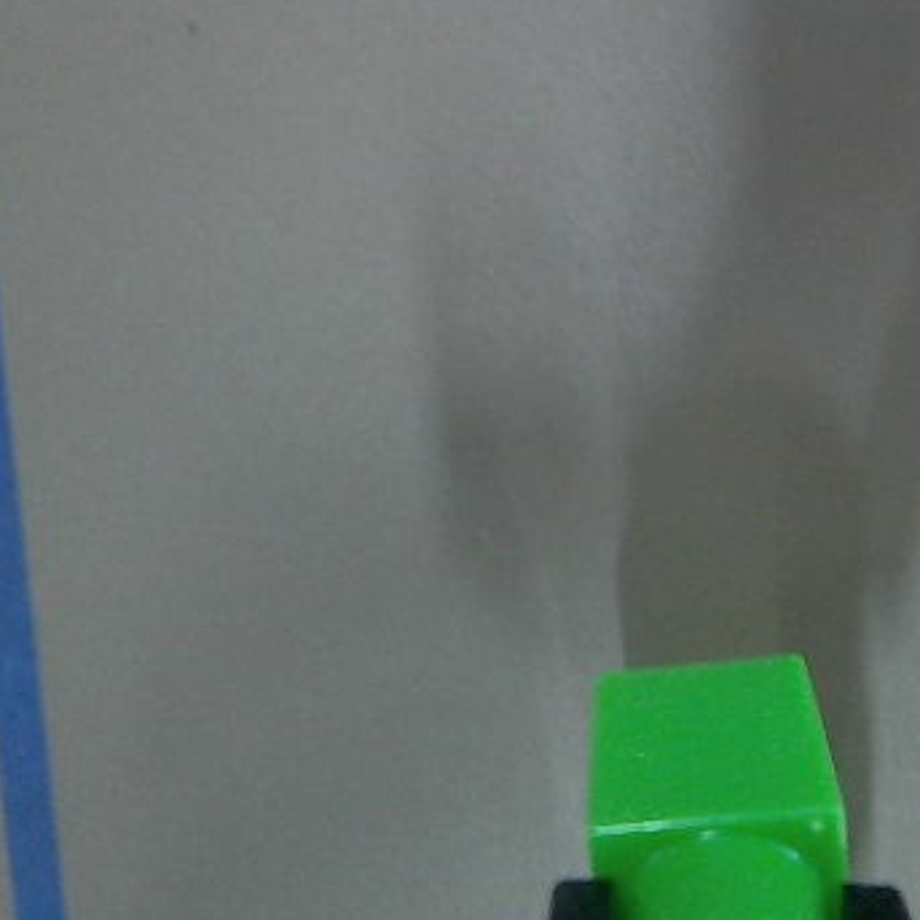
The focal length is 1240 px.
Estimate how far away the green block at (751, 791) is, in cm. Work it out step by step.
Physical size ≈ 3.0 cm
Endpoints: (591, 791), (838, 791)
Size in pixels = 838 - 591 = 247 px
Depth = focal length × physical size / size in pixels = 1240 × 3.0 / 247 = 15.1 cm
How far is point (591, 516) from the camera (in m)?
0.20
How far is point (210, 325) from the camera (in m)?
0.21
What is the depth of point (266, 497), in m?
0.21
